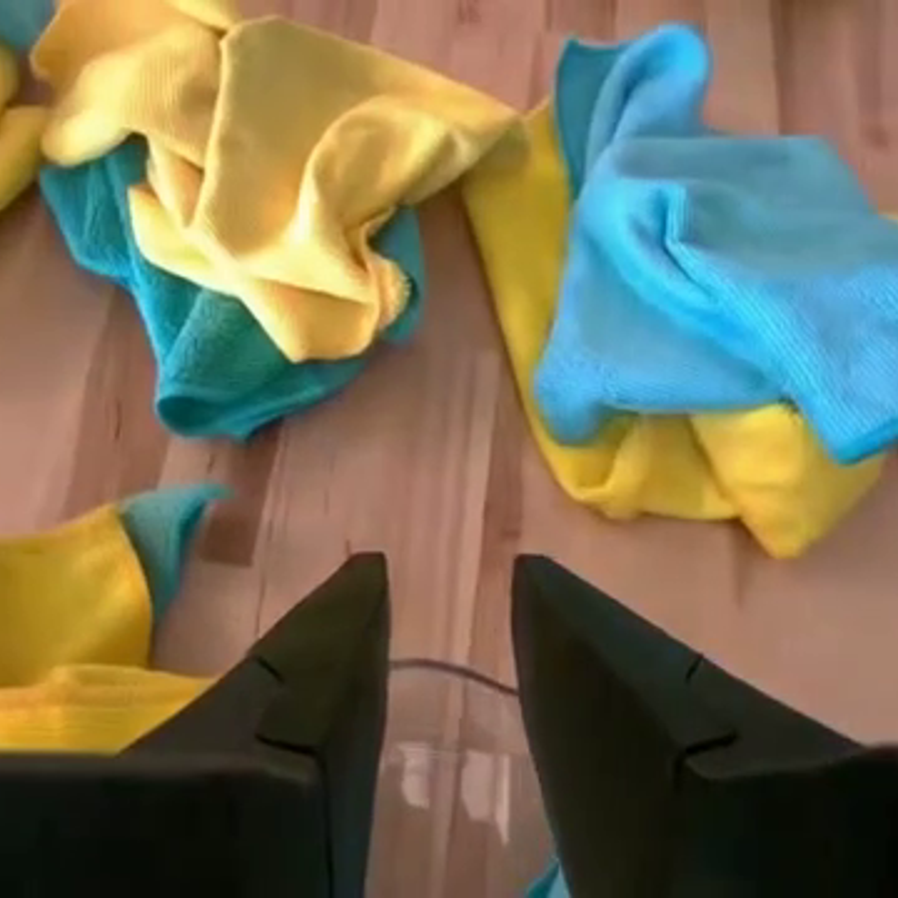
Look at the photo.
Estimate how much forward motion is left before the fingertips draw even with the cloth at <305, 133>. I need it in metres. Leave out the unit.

0.258

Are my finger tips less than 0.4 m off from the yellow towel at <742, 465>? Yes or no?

yes

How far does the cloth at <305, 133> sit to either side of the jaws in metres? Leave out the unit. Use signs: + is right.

-0.043

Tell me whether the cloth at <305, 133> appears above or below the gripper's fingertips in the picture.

above

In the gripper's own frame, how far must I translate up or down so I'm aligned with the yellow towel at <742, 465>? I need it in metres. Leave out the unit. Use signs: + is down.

0.051

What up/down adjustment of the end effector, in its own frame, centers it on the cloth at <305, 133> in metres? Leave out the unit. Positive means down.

-0.067

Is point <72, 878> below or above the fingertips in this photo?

below

